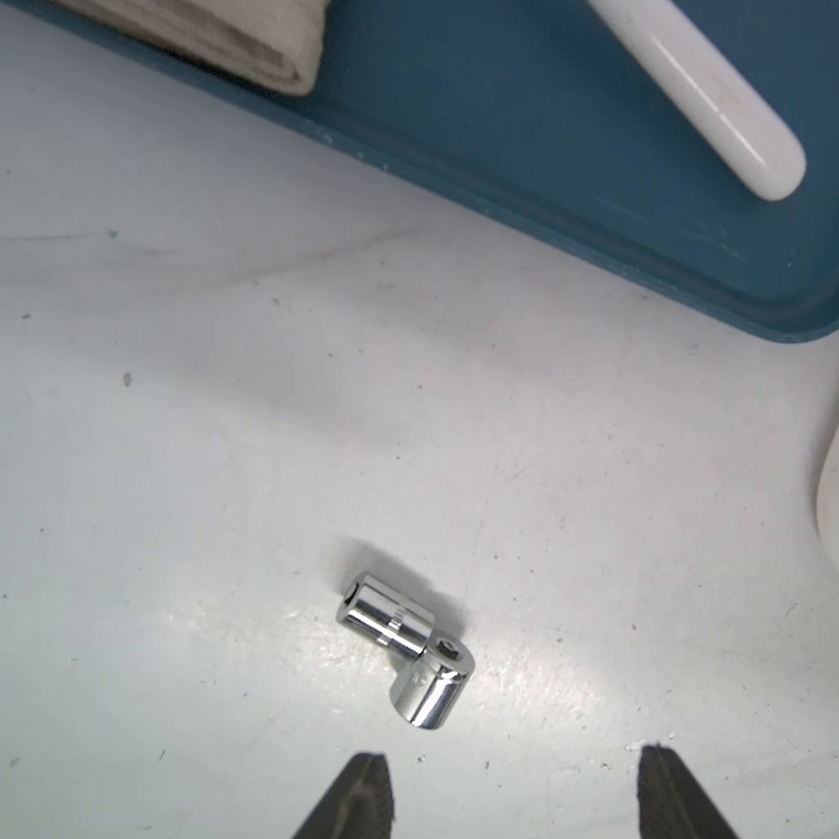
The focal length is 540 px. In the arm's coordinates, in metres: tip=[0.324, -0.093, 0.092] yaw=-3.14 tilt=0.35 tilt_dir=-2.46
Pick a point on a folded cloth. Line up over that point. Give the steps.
Folded cloth: pixel (222, 40)
Spot straight below the gripper: (426, 576)
Error right in the image ≈ -0.041 m
Error up in the image ≈ 0.123 m
Image right, in the arm's axes = (cos(yaw), sin(yaw)) = (cos(-3.14), sin(-3.14)) = (-1.000, -0.002)
Image up, in the arm's axes = (-sin(yaw), cos(yaw)) = (0.002, -1.000)
Move = error right × image right + error up × image up = -0.041 × (-1.000, -0.002) + 0.123 × (0.002, -1.000) = (0.041, -0.123) m
New position = tip + move = (0.324, -0.093) + (0.041, -0.123) = (0.365, -0.216) m
Distance to move = √(0.041² + (-0.123)²) = 0.130 m
Lined up before the move (within 0.02 m)? 0.130 ≥ 0.02, so no
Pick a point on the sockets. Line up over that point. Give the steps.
Sockets: pixel (408, 653)
Spot straight below the gripper: (426, 576)
Error right in the image ≈ -0.008 m
Error up in the image ≈ -0.016 m
Image right, in the arm's axes = (cos(yaw), sin(yaw)) = (cos(-3.14), sin(-3.14)) = (-1.000, -0.002)
Image up, in the arm's axes = (-sin(yaw), cos(yaw)) = (0.002, -1.000)
Move = error right × image right + error up × image up = -0.008 × (-1.000, -0.002) + (-0.016) × (0.002, -1.000) = (0.008, 0.016) m
New position = tip + move = (0.324, -0.093) + (0.008, 0.016) = (0.332, -0.077) m
Distance to move = √(0.008² + 0.016²) = 0.018 m
Lined up before the move (within 0.02 m)? 0.018 < 0.02, so yes
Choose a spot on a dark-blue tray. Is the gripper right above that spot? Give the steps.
Dark-blue tray: pixel (535, 137)
Spot straight below the gripper: (426, 576)
Error right in the image ≈ 0.031 m
Error up in the image ≈ 0.115 m
Image right, in the arm's axes = (cos(yaw), sin(yaw)) = (cos(-3.14), sin(-3.14)) = (-1.000, -0.002)
Image up, in the arm's axes = (-sin(yaw), cos(yaw)) = (0.002, -1.000)
Move = error right × image right + error up × image up = 0.031 × (-1.000, -0.002) + 0.115 × (0.002, -1.000) = (-0.031, -0.115) m
New position = tip + move = (0.324, -0.093) + (-0.031, -0.115) = (0.293, -0.208) m
Distance to move = √((-0.031)² + (-0.115)²) = 0.119 m
Lined up (within 0.02 m)? 0.119 ≥ 0.02, so no
